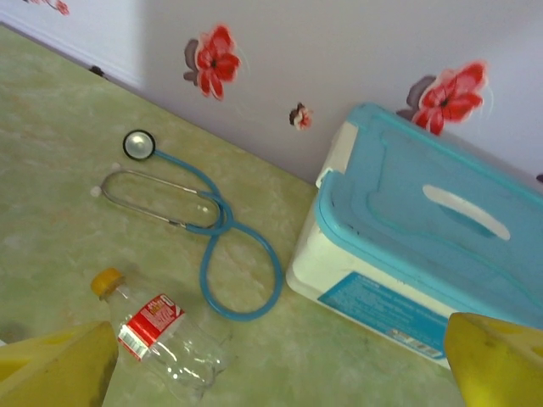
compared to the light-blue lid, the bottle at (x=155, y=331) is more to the left in this shot.
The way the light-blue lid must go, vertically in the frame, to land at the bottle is down.
